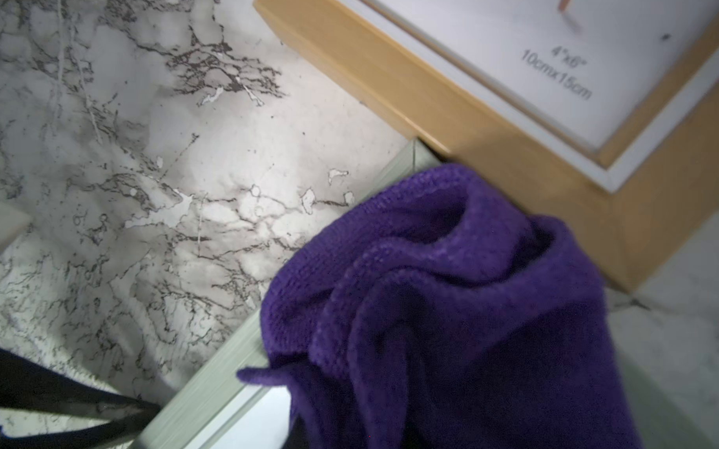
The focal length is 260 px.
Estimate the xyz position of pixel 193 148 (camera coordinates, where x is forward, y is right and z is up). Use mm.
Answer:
(129, -83, 36)

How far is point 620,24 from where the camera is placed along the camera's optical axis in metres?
0.074

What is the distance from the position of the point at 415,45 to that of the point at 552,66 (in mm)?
41

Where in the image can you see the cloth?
(454,315)

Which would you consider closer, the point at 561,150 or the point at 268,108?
the point at 561,150

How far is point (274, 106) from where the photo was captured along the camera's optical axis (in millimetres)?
118

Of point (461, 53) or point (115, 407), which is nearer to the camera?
point (461, 53)

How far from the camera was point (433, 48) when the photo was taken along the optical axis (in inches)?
3.38

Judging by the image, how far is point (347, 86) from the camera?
10.2cm

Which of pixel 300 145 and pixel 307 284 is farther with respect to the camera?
pixel 300 145

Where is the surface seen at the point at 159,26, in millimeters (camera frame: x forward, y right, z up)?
(131, -103, 95)

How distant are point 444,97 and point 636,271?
0.226 ft

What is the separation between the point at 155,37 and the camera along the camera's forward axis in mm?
132

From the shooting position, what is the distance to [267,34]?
0.388ft

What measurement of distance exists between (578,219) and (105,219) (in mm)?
216

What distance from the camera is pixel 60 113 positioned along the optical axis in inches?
5.84

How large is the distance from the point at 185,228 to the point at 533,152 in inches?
5.92

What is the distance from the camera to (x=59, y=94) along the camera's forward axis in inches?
5.82
